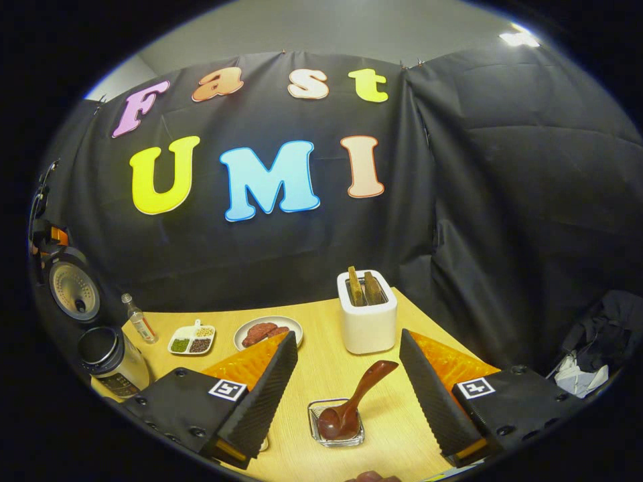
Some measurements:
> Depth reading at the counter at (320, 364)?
17.2 inches
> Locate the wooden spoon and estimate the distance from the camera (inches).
(353, 402), 8.9 inches
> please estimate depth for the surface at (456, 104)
25.3 inches
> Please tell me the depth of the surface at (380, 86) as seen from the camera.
33.2 inches
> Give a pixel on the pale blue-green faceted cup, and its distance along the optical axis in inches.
no pale blue-green faceted cup visible
